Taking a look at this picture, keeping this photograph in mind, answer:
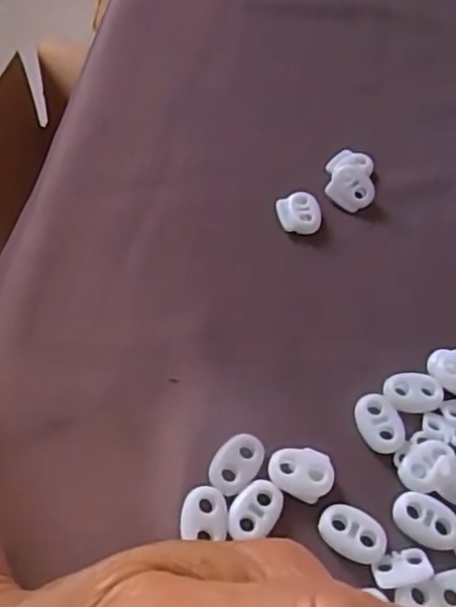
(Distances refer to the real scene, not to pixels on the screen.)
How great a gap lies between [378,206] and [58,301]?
0.506 ft

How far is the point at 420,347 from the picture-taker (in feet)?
0.833

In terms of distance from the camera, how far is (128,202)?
0.303m

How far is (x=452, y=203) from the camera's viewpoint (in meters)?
0.304

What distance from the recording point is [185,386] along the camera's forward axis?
25.0 centimetres

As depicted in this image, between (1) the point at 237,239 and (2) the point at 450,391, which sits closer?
(2) the point at 450,391

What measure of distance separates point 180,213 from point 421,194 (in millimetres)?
117

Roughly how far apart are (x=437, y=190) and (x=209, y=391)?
0.154 meters

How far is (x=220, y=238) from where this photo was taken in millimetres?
291

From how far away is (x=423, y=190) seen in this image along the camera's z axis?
0.309m

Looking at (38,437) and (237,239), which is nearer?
(38,437)

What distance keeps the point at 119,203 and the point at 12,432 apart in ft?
0.389

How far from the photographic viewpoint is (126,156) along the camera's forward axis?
0.321 metres

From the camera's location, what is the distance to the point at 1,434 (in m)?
0.235

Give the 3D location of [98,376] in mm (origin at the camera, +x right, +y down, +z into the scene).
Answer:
(-50, 28, 248)

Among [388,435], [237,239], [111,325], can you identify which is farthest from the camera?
[237,239]

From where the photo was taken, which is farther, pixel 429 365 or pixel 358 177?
pixel 358 177

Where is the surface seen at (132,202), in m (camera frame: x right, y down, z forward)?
(-0.046, -0.049, 0.304)

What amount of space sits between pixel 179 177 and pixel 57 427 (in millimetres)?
136

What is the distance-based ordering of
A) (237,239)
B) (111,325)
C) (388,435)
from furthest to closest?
(237,239), (111,325), (388,435)

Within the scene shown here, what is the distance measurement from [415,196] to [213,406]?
5.72 inches

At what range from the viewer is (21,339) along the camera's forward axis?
25.6 cm

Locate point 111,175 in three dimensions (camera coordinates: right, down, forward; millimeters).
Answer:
(-58, -63, 312)
